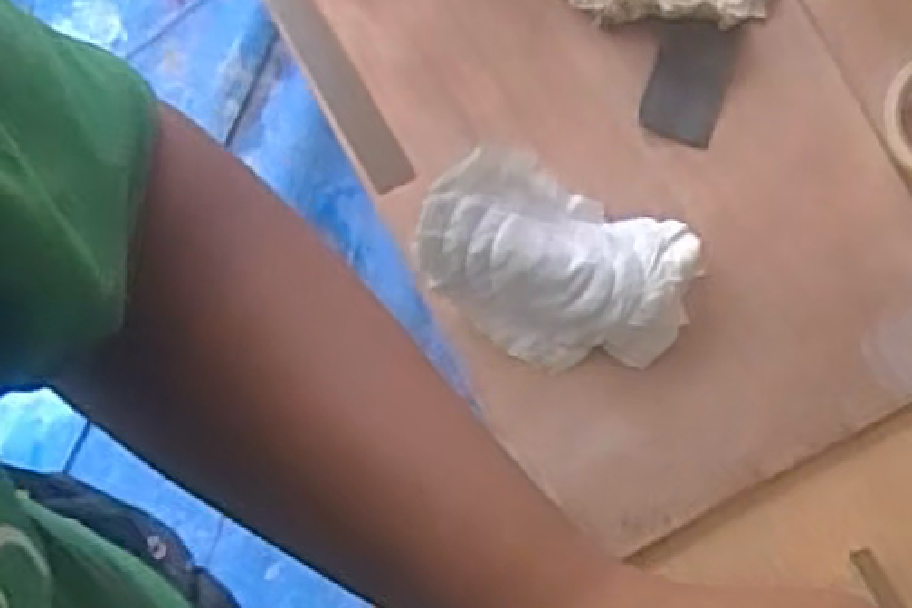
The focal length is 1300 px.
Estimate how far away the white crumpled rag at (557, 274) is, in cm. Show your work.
Endpoints: (419, 213), (686, 322)
Actual size ≈ 18.4 cm
Size in pixels = √((686 - 419)² + (322 - 213)²) = 288 px
Depth = focal length · actual size / size in pixels = 1300 · 18.4 / 288 = 83.1 cm
